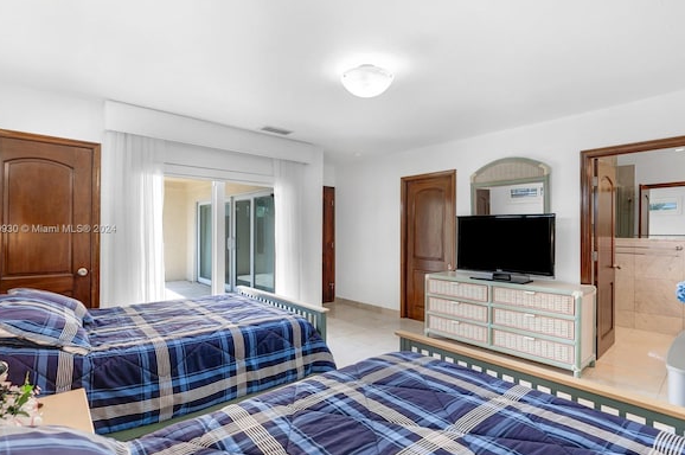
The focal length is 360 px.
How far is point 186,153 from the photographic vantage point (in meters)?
3.79

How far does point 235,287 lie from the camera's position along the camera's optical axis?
460 cm

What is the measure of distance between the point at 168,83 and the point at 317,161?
230 centimetres

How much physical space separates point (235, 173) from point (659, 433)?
3997mm

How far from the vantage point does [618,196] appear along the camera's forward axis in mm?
5088

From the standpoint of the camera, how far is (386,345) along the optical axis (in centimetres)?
391

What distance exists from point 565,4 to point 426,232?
3370 mm

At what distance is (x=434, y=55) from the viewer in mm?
2300

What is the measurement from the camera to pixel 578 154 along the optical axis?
3507 mm

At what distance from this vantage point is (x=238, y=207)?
4.67 m

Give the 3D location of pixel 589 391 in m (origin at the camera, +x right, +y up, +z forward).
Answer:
(0.93, -0.62, 1.35)

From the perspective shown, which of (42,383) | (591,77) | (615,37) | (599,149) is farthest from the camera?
(599,149)

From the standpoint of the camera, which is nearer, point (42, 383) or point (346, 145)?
point (42, 383)

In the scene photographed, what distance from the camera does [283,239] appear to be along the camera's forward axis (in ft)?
14.9

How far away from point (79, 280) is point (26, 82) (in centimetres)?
162

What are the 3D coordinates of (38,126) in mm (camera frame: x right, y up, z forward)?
(-2477, 825, 2957)

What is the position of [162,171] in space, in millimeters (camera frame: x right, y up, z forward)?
(-1760, 551, 3551)

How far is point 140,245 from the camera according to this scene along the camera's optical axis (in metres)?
3.37

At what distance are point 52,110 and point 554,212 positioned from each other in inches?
185

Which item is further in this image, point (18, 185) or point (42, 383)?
point (18, 185)

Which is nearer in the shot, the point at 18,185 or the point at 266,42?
the point at 266,42

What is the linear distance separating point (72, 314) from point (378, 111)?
2.86m

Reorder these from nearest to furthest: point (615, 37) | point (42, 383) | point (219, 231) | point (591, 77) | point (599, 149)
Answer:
point (42, 383) < point (615, 37) < point (591, 77) < point (599, 149) < point (219, 231)
